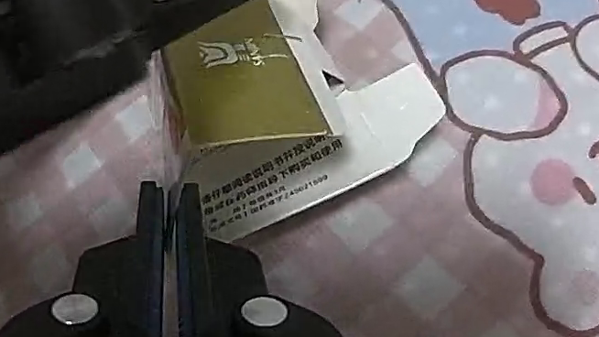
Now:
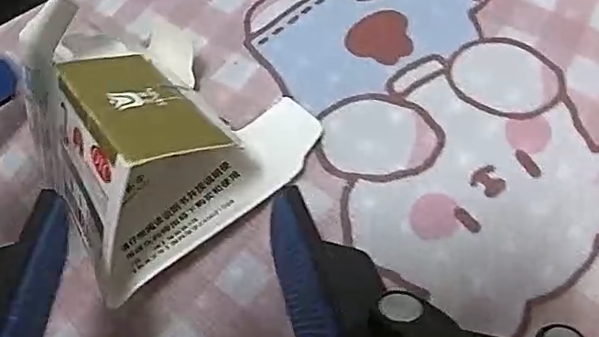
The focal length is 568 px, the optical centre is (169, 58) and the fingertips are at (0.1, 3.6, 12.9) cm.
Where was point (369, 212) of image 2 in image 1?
[491, 169]
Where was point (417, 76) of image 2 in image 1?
[543, 40]
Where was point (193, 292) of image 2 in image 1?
[304, 232]
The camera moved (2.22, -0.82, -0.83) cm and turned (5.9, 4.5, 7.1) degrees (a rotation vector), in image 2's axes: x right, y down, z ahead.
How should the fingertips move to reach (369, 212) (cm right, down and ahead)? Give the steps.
Match in image 1: (491, 169)
Lens distortion: too large to triangulate
Depth by eye ≈ 13.0 cm
Right of the camera ≈ 4.9 cm
Down from the camera ≈ 3.8 cm
From the fingertips = (right, down, depth) − fingertips = (4.9, 3.8, 13.0) − (0.1, 3.6, 12.9) = (4.8, 0.2, 0.1) cm
Between the fingers? maybe
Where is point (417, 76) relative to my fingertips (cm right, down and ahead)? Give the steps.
Match in image 1: (543, 40)
Lens distortion: too large to triangulate
Depth by eye ≈ 14.8 cm
Right of the camera ≈ 6.9 cm
Down from the camera ≈ 0.5 cm
From the fingertips = (right, down, depth) − fingertips = (6.9, 0.5, 14.8) − (0.1, 3.6, 12.9) = (6.8, -3.1, 1.9) cm
Between the fingers? no
